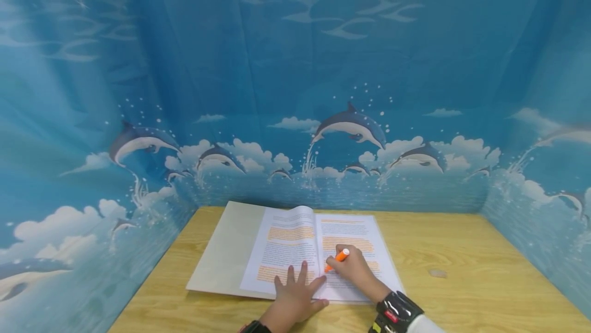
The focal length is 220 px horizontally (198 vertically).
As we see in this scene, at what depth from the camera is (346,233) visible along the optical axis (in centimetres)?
67.1

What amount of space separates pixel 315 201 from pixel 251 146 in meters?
0.30

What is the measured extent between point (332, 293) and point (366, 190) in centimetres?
33.9

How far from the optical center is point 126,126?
52.0 cm

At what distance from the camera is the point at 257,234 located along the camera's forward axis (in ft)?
2.10

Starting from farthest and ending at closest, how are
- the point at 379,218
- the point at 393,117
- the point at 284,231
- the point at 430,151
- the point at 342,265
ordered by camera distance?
the point at 379,218
the point at 284,231
the point at 430,151
the point at 393,117
the point at 342,265

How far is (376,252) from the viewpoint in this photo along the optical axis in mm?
614

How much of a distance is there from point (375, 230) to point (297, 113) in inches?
18.09

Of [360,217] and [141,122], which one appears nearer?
[141,122]

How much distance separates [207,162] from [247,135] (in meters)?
0.17

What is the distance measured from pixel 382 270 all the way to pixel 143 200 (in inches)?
25.45

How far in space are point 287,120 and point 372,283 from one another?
445 mm

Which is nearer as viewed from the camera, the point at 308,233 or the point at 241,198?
the point at 308,233

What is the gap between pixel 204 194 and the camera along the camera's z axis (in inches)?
30.26

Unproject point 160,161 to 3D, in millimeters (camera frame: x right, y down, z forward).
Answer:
(-387, -16, 626)

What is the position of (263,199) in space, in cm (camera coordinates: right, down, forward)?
(-11.5, 12.7, 77.5)

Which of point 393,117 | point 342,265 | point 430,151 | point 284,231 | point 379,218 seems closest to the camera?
point 342,265

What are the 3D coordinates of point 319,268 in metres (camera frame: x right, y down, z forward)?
(0.060, 0.292, 0.567)

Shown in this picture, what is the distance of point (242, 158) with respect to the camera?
2.154 ft

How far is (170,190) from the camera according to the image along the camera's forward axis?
630mm

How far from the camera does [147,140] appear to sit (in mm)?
576

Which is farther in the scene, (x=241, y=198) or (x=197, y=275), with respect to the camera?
(x=241, y=198)

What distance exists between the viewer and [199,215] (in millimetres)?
772
